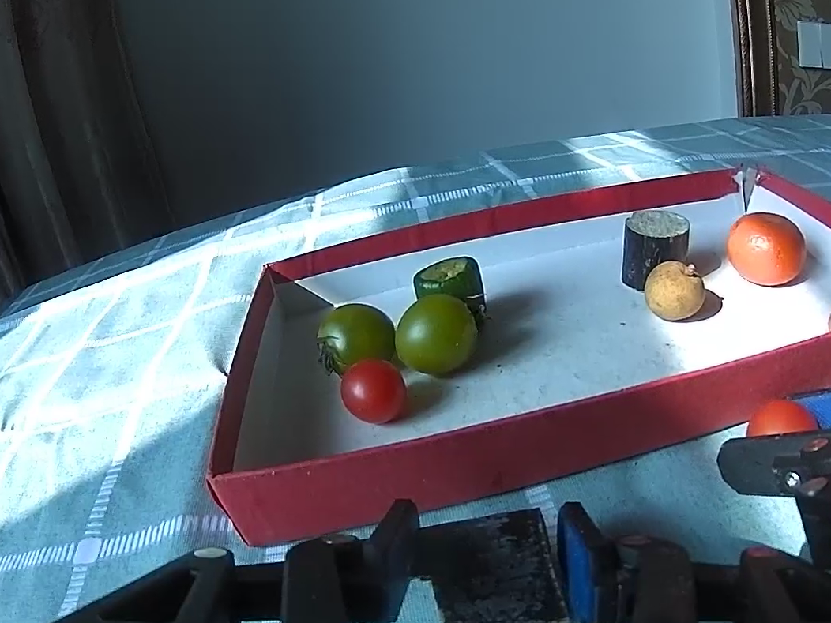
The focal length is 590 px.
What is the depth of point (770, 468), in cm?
15.8
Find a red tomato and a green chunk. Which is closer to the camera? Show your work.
Red tomato: pixel (373, 390), depth: about 22.2 cm
Green chunk: pixel (448, 279), depth: about 26.2 cm
Compare the depths: 22.2 < 26.2
Closer: red tomato
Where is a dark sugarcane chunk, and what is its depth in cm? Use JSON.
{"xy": [656, 248], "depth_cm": 27.8}
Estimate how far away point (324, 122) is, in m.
1.072
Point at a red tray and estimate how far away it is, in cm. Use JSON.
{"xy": [588, 436], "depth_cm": 18.3}
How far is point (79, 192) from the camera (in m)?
0.913
